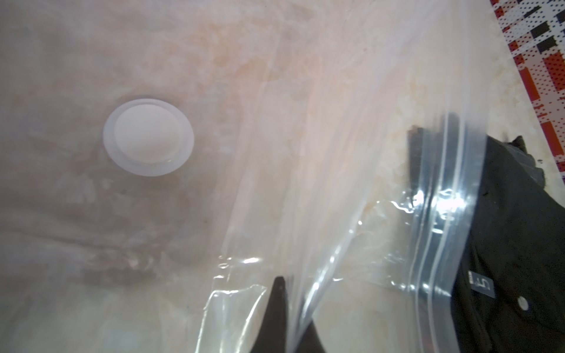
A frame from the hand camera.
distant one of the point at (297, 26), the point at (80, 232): The point at (297, 26).
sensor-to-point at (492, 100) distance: 0.33 meters.
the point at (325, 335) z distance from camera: 0.17 meters.
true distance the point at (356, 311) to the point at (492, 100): 0.40 meters.
